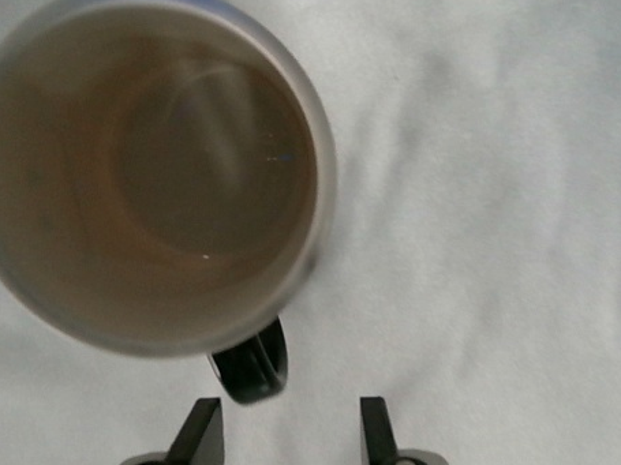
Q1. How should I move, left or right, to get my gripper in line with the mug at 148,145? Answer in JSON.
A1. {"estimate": "left"}

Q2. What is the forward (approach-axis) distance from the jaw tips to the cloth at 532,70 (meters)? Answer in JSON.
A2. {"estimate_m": 0.065}

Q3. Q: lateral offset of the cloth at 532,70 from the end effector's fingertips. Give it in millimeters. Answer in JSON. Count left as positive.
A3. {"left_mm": -97}

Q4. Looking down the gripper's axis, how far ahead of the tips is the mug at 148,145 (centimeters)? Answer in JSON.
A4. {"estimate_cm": 5.5}

